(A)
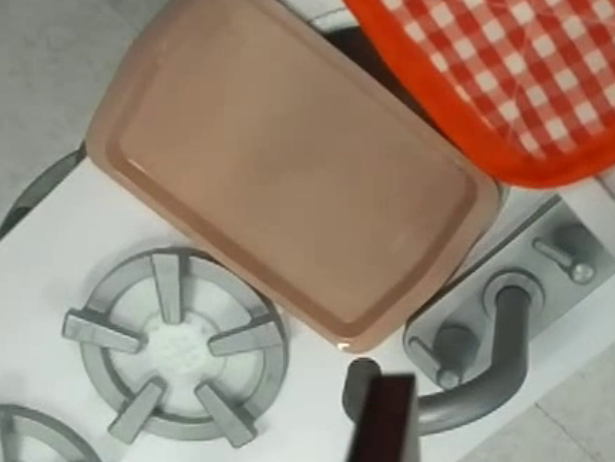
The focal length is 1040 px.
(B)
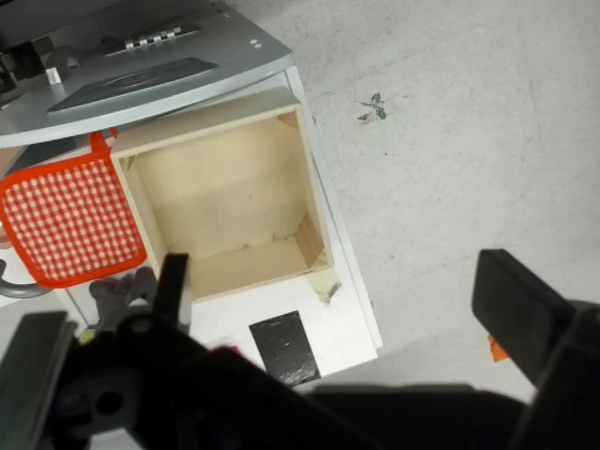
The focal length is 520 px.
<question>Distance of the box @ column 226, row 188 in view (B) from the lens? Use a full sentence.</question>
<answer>The depth of the box @ column 226, row 188 in view (B) is 41.8 cm.</answer>
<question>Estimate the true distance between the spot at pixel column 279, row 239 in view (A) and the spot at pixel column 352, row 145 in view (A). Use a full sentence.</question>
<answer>The vector from the spot at pixel column 279, row 239 in view (A) to the spot at pixel column 352, row 145 in view (A) has a length of 7.5 cm.</answer>
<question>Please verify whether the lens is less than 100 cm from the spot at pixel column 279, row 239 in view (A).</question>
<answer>yes</answer>
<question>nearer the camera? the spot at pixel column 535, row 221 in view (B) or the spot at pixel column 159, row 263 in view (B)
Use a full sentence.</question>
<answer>From the camera's viewpoint, the closer of the spot at pixel column 535, row 221 in view (B) and the spot at pixel column 159, row 263 in view (B) is the spot at pixel column 159, row 263 in view (B).</answer>
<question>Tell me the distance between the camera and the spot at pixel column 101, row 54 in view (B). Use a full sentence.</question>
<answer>The spot at pixel column 101, row 54 in view (B) lies at roughly 66.6 cm from the camera.</answer>
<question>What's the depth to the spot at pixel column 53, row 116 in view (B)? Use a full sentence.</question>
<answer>The estimated depth of the spot at pixel column 53, row 116 in view (B) from the camera is 35.4 cm.</answer>
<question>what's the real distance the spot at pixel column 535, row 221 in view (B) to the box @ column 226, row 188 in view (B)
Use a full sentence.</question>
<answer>In the real scene, the spot at pixel column 535, row 221 in view (B) and the box @ column 226, row 188 in view (B) are separated by 128.7 cm, point to point.</answer>
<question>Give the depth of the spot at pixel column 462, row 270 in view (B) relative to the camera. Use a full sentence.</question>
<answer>The distance from the camera to the spot at pixel column 462, row 270 in view (B) is 153.6 cm.</answer>
